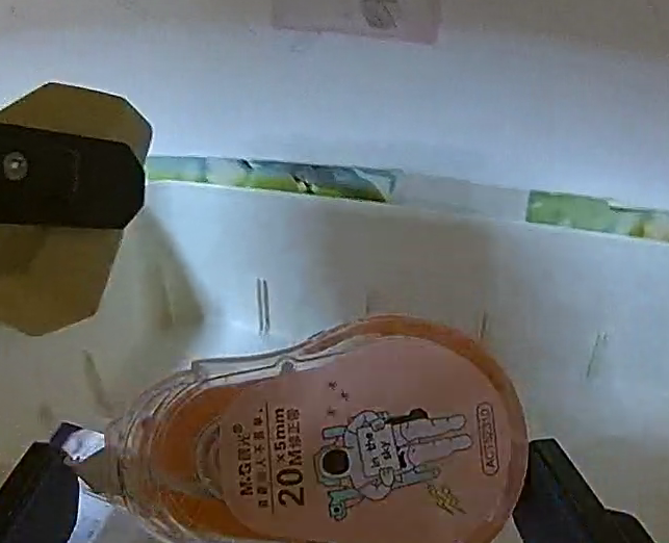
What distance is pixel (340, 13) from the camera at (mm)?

Maybe 259 mm.

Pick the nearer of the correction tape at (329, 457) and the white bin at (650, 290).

The correction tape, I think.

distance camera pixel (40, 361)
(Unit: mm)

258 mm.

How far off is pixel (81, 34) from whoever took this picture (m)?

Looks like 0.290 m.

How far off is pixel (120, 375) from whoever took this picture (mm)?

The depth is 316 mm.

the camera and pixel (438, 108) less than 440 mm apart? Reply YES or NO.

YES

